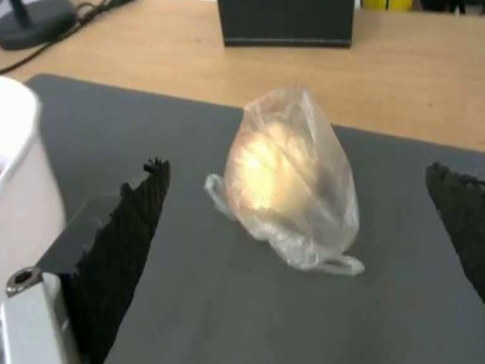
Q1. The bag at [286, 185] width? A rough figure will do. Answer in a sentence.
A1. Side to side, the width of the bag at [286, 185] is about 4 inches.

